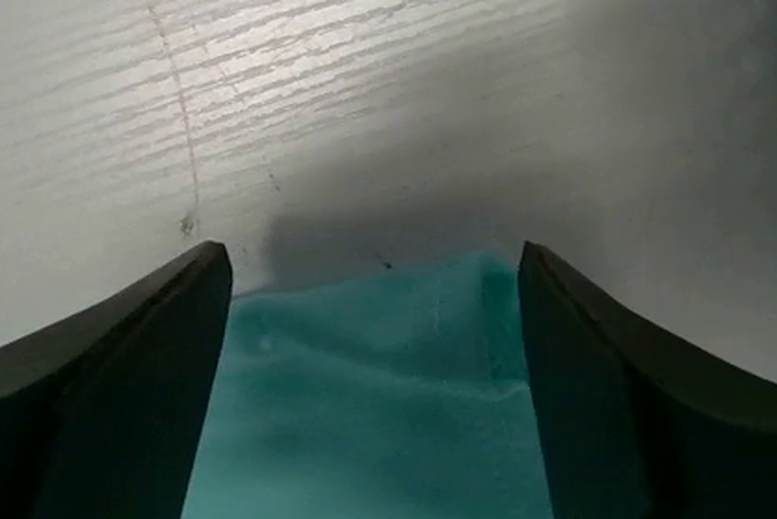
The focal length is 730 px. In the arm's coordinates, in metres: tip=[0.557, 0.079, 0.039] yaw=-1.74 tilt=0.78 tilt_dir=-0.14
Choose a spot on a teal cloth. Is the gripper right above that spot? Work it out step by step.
Teal cloth: at (368, 473)
Spot straight below the gripper: (380, 242)
Offset right in the picture ≈ -0.003 m
Offset up in the picture ≈ -0.057 m
Picture right, in the arm's axes = (cos(yaw), sin(yaw)) = (cos(-1.74), sin(-1.74)) = (-0.168, -0.986)
Picture up, in the arm's axes = (-sin(yaw), cos(yaw)) = (0.986, -0.168)
Move = offset right * picture right + offset up * picture up = -0.003 * (-0.168, -0.986) + (-0.057) * (0.986, -0.168) = (-0.056, 0.013) m
Goal = tip + move = (0.557, 0.079) + (-0.056, 0.013) = (0.501, 0.092) m
Length of the move = sqrt((-0.056)^2 + 0.013^2) = 0.057 m
Lined up (within 0.02 m)? 0.057 >= 0.02, so no
